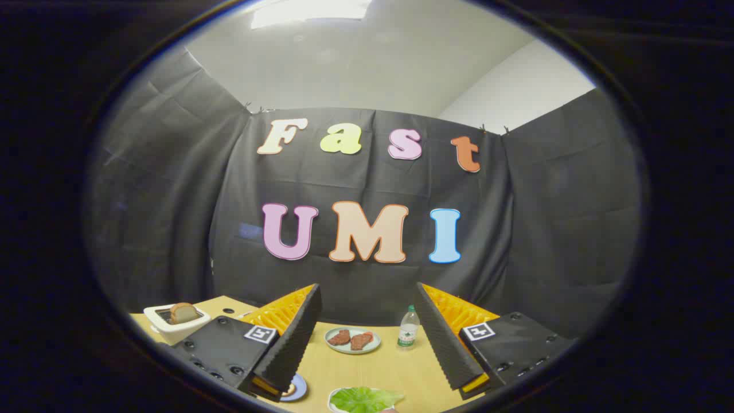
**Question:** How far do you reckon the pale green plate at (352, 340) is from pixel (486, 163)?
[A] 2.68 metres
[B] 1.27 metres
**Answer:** [B]

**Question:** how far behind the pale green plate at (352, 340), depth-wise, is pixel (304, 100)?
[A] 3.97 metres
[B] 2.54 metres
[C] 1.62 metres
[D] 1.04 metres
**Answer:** [C]

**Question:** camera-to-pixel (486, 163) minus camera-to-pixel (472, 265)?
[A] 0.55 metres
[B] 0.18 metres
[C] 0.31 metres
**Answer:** [B]

